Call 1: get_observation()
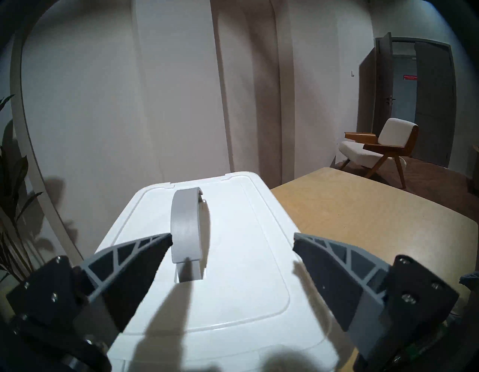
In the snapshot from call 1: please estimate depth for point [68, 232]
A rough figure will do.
Around 1.1 meters

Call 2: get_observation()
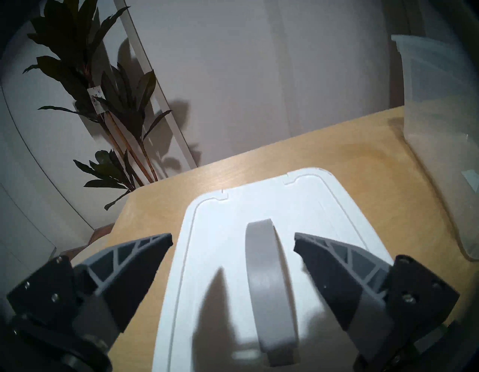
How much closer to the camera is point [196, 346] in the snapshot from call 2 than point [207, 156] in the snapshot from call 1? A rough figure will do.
1.3 meters

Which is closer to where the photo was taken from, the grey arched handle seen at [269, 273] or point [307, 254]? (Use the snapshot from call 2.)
Point [307, 254]

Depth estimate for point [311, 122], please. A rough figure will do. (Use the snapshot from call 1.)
Around 2.0 meters

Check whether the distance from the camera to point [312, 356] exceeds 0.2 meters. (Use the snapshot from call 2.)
No

